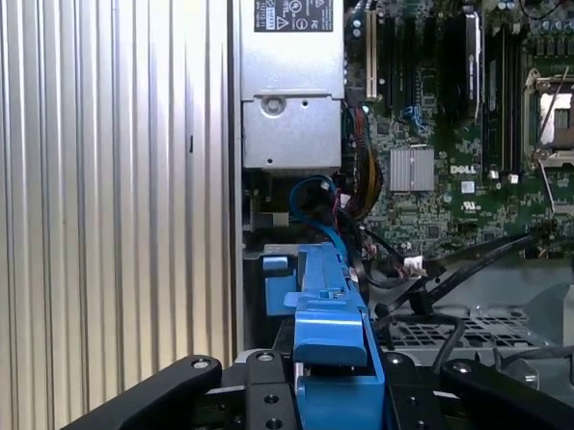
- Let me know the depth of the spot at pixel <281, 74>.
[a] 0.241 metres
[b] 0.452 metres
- [a]
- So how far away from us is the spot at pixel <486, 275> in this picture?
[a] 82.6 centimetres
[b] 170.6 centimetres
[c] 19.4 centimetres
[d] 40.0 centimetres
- [d]
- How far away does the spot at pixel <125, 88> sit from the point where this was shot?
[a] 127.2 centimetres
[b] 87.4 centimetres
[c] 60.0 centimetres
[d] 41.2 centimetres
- [d]
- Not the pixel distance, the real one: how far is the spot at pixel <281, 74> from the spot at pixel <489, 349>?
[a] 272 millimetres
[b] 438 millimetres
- [a]
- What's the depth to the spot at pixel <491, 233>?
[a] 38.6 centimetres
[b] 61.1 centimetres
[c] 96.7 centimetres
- [a]
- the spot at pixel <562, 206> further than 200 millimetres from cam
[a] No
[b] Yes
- [b]
